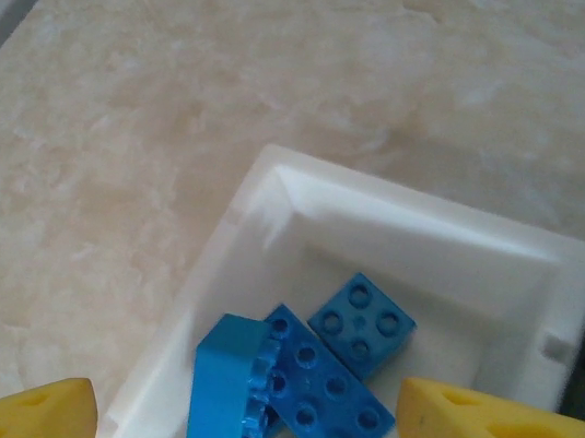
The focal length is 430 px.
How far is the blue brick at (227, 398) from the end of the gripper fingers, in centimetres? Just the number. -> 5.5
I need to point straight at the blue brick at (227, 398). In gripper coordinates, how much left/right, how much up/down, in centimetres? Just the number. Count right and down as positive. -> (-0.6, 3.9)
